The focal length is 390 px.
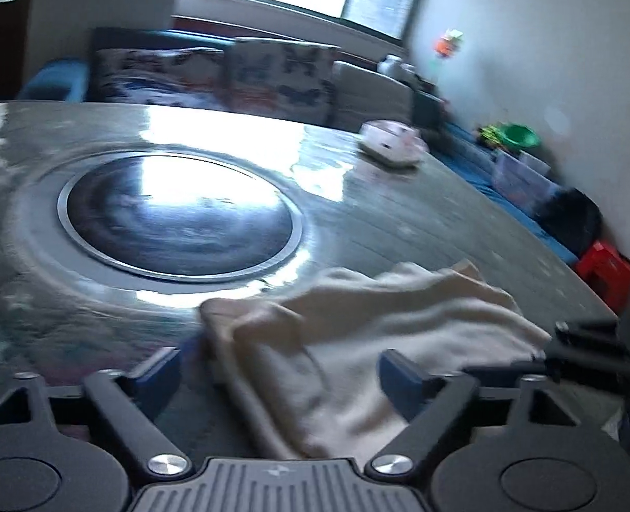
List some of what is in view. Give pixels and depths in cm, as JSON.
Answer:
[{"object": "round dark inset", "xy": [180, 213], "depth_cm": 32.7}, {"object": "cream garment", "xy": [382, 327], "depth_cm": 25.3}]

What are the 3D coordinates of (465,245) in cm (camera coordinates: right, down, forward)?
(19.3, -1.4, 46.4)

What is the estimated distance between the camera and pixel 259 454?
6.51 inches

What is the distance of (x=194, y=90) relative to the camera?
163.9 centimetres

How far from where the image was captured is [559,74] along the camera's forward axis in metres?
1.862

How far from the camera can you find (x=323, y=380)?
0.193 metres

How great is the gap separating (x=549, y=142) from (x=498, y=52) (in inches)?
30.76

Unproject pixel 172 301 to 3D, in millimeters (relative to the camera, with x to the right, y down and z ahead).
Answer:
(-91, 30, 233)

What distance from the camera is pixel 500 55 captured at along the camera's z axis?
7.293ft

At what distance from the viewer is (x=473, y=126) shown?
252.0cm

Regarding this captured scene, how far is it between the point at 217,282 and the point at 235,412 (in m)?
0.108

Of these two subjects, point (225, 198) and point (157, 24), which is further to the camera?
point (157, 24)

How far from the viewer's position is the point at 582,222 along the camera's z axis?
1723 mm

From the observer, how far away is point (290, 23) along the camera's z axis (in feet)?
8.006

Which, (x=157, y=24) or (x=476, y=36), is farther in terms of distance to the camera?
(x=476, y=36)

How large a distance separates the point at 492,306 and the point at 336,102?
77.93 inches

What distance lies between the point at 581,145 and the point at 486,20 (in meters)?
1.205

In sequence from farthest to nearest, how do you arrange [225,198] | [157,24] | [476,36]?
[476,36], [157,24], [225,198]
